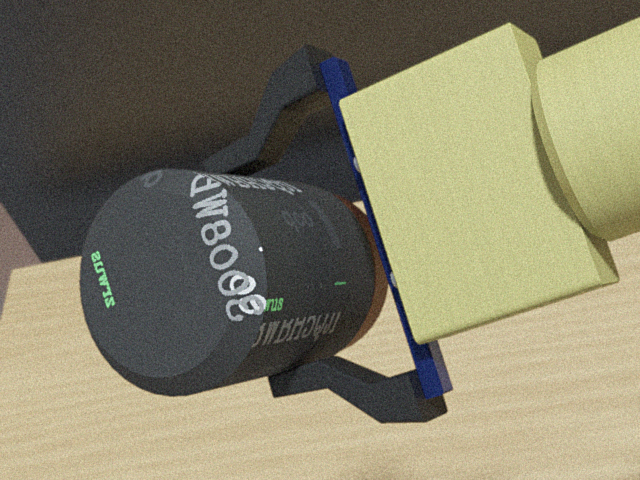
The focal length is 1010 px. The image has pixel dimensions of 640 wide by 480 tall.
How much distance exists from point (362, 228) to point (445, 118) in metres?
0.065

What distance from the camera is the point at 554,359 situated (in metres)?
0.623

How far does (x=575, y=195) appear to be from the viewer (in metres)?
0.245

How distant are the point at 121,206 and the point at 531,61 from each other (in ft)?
0.384

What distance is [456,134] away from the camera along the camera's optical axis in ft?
0.878

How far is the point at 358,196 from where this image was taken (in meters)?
0.834

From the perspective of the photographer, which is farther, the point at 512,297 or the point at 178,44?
the point at 178,44

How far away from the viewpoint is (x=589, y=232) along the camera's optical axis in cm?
25.9

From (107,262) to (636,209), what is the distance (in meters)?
0.140

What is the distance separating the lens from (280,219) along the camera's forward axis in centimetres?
27.9

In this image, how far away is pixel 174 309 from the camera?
0.268 meters

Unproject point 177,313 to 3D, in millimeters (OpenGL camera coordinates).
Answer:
(-38, -19, -267)

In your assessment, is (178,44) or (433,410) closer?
(433,410)

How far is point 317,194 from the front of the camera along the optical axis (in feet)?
1.044

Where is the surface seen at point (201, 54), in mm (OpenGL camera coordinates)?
(-85, 133, -724)

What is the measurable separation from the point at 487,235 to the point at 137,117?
1.772 feet

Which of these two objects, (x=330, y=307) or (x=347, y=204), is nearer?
(x=330, y=307)

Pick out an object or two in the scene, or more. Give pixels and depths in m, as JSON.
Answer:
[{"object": "jar", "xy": [225, 279], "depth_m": 0.260}]
